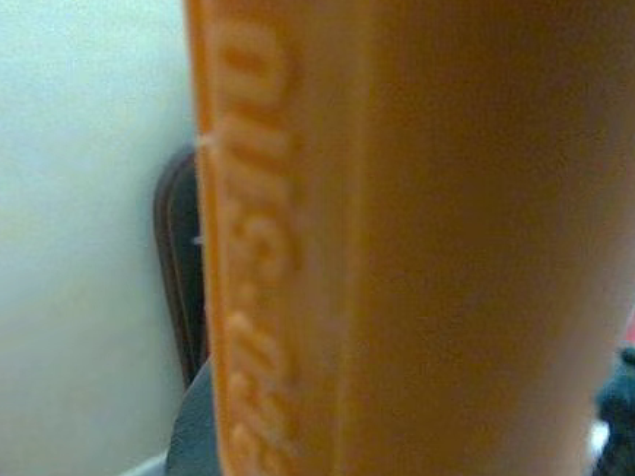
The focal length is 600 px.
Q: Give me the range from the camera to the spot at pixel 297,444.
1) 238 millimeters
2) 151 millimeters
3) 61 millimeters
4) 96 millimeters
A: 3
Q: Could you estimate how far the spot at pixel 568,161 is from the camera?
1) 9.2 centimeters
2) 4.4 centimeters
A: 2
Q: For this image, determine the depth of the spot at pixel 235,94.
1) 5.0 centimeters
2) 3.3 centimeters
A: 1
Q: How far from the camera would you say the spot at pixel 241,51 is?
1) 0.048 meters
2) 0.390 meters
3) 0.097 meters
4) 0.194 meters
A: 1
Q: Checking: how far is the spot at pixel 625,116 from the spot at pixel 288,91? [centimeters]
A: 2.5 centimeters
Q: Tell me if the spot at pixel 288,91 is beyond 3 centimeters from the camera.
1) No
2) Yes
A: 2
